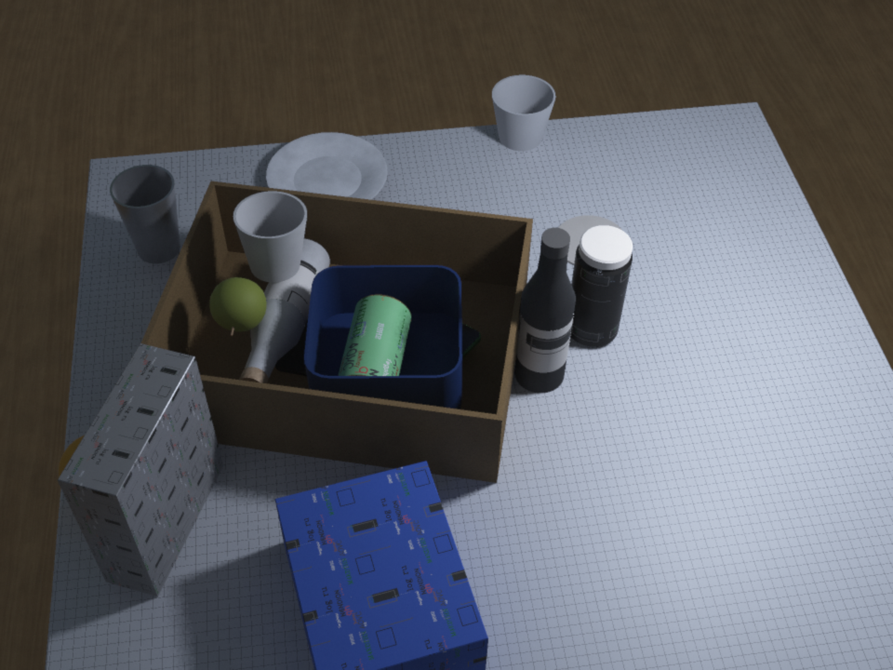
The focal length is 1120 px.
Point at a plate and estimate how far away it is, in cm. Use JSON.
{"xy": [328, 166], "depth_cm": 156.8}
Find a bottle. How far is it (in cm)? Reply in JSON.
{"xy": [284, 314], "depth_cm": 128.9}
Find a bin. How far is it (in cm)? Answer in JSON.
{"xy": [423, 339], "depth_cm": 132.9}
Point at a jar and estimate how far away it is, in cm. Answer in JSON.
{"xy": [600, 284], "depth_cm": 127.5}
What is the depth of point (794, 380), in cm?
134.0
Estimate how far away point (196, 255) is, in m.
1.339
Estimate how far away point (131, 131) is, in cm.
297.0
